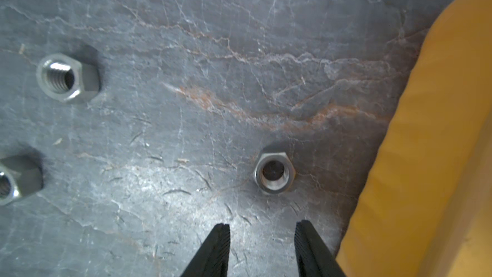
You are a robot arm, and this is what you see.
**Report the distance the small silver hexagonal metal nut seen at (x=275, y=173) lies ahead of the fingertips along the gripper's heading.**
Approx. 3.6 cm

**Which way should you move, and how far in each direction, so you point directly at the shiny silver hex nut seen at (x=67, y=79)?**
11.8 cm to the left, then 6.5 cm up

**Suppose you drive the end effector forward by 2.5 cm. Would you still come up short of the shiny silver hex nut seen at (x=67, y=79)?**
Yes

